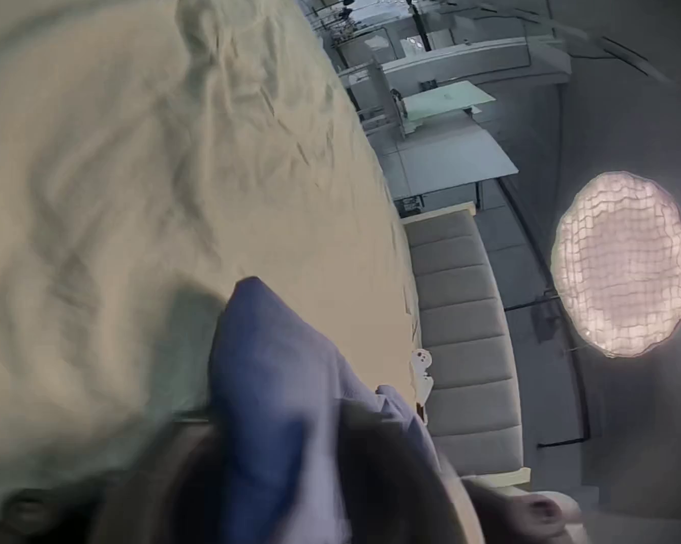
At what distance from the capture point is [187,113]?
0.159m

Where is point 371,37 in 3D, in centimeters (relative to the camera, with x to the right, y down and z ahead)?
(100.4, -544.4, 536.6)

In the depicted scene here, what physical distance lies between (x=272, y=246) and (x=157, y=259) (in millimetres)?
122

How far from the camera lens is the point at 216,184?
0.180m

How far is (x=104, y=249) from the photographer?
95mm

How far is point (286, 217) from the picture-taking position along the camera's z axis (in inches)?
10.89

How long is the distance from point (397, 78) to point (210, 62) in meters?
6.155

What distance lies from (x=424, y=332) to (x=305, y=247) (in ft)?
2.831

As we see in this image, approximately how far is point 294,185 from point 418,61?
6.191 metres

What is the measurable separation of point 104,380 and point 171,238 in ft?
0.266

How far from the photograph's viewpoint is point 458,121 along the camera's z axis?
11.819ft

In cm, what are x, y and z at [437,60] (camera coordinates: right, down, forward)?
(213.2, -414.3, 463.2)

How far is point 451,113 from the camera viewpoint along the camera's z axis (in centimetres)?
382.7

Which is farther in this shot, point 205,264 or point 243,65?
point 243,65

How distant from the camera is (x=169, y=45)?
0.477 feet

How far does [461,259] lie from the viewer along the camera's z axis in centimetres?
116.3

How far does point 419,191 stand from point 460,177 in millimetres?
475

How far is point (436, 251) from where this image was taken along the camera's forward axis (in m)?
1.227

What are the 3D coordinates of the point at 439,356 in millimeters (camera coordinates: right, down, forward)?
(363, 296, 981)

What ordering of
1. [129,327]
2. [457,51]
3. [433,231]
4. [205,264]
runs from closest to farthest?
[129,327] < [205,264] < [433,231] < [457,51]

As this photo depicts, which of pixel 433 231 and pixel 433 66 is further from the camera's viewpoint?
pixel 433 66

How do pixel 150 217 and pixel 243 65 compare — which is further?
pixel 243 65

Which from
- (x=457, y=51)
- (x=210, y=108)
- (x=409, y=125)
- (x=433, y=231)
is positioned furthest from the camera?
(x=457, y=51)
